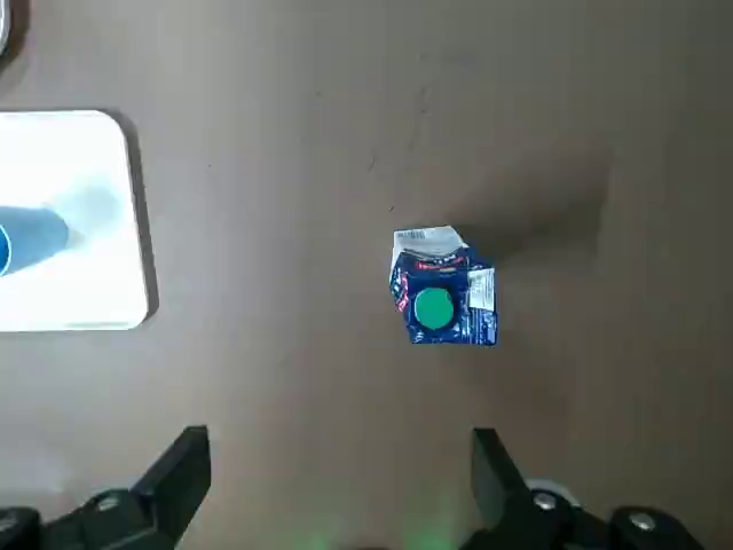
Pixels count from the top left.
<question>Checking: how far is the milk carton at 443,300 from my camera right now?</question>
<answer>About 36.5 cm.</answer>
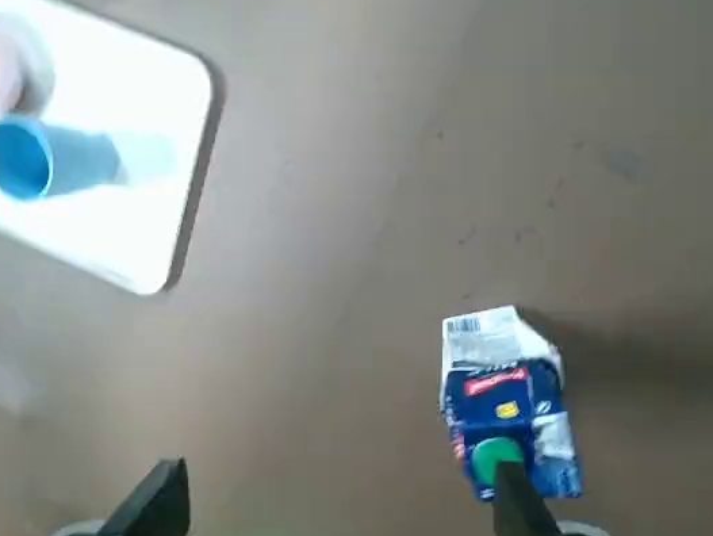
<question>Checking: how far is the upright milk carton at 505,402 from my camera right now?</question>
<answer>About 35.4 cm.</answer>
